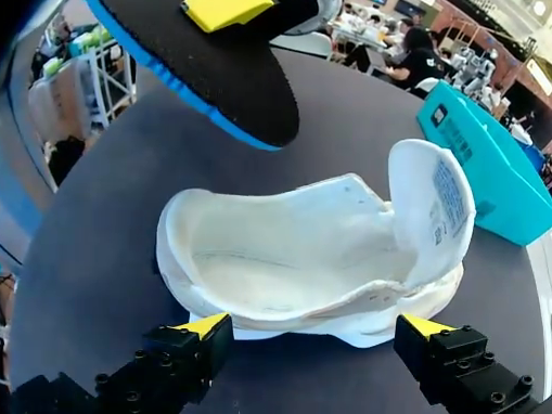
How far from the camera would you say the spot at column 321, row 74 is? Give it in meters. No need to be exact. About 0.56 m
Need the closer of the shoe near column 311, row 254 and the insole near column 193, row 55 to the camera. The insole
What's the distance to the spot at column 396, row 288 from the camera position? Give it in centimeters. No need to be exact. About 10 cm
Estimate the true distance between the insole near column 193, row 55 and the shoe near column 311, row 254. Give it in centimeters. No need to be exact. About 14 cm
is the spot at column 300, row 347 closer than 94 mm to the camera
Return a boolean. False
